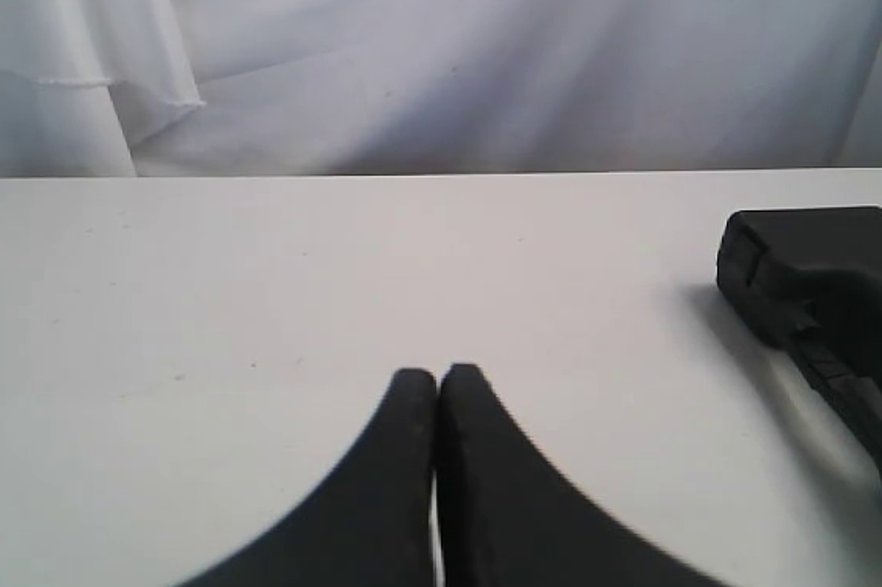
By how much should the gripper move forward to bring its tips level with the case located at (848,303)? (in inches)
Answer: Roughly 11.1 in.
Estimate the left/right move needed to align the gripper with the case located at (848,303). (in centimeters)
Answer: That's 22.3 cm right.
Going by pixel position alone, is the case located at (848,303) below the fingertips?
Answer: No.
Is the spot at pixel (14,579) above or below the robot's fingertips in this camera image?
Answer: The spot at pixel (14,579) appears below the robot's fingertips in the camera image.
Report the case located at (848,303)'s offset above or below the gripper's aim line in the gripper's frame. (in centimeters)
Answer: Go 10.4 cm down.
